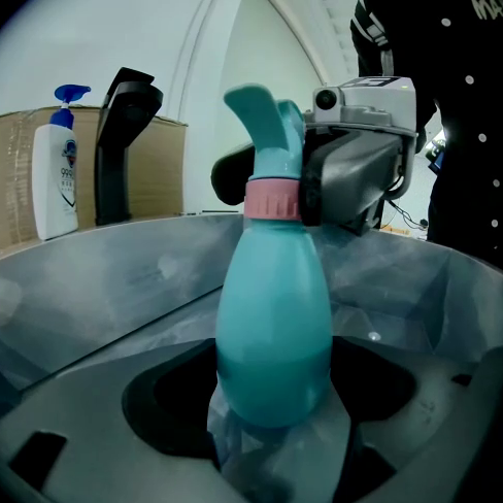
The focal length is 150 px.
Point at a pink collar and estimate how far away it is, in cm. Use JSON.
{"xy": [274, 199], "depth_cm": 5.9}
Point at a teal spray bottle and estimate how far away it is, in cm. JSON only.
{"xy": [274, 331], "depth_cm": 5.9}
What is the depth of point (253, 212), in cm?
6.3
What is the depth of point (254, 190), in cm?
6.2
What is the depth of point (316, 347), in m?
0.063
